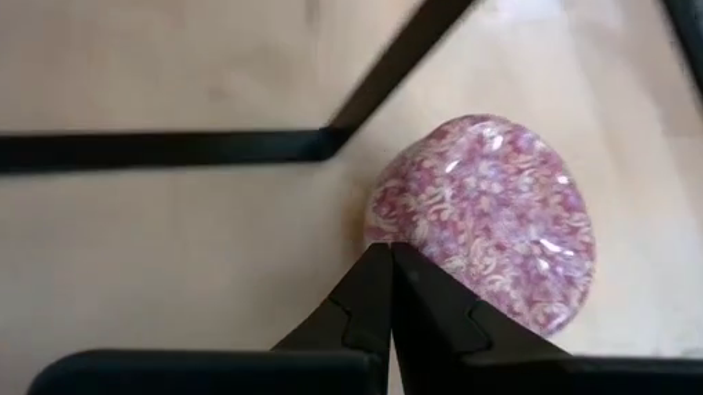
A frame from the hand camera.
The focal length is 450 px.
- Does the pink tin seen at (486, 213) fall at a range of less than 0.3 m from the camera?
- Yes.
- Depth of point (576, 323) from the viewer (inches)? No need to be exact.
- 7 in from the camera.
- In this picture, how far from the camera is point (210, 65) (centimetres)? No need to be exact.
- 14 cm from the camera.
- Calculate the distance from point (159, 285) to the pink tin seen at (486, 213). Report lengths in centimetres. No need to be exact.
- roughly 9 cm
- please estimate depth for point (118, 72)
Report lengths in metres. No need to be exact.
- Its depth is about 0.13 m.
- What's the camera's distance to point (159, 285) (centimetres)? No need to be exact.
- Close to 12 cm.
